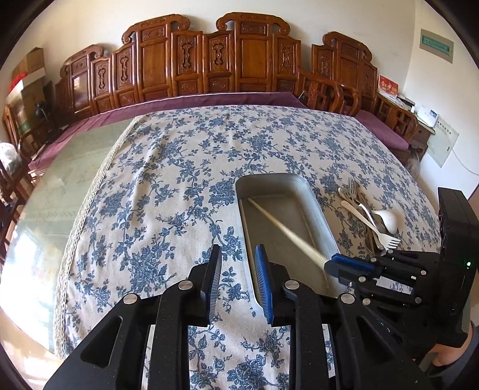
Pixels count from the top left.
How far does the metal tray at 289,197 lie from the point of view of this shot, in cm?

The metal tray at 289,197 sits about 33.4 cm away.

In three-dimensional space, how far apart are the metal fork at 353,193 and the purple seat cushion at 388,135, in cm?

My estimate is 100.6 cm.

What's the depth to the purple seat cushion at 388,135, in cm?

86.5 cm, roughly.

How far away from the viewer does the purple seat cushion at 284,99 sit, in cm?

About 104.0 cm.

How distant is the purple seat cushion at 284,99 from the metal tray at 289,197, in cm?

99.6 cm or so.

